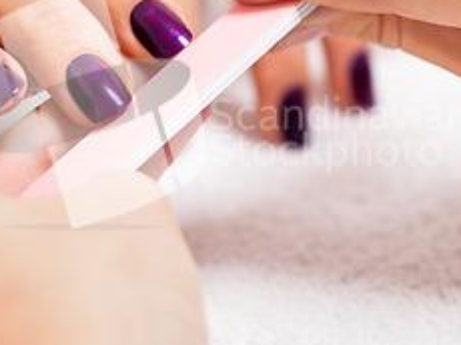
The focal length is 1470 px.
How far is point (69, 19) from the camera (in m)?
0.321
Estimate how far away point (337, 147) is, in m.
0.368
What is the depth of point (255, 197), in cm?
34.9
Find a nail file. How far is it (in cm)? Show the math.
Pixel: (175, 95)
Opposite edges: (31, 197), (305, 3)
Span in pixels = √((305 − 31)² + (197 − 3)²) = 336 px
Real span ≈ 7.0 cm
Depth = focal length × real span ÷ span in pixels = 1470 × 7.0 ÷ 336 = 30.6 cm
